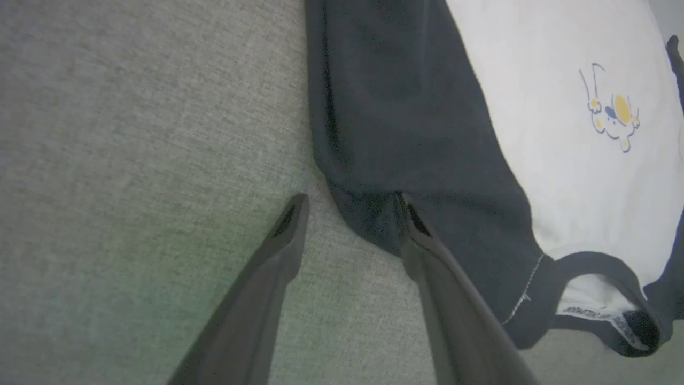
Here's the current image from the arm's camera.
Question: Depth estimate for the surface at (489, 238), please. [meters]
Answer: 0.141 meters

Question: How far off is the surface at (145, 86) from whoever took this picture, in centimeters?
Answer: 8.8 centimeters

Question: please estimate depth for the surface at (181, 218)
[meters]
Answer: 0.093 meters

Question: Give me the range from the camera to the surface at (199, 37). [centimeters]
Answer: 8.8 centimeters

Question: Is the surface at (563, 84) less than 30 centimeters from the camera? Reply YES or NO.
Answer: YES

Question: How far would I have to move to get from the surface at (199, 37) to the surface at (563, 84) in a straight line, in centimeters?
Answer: 20.5 centimeters

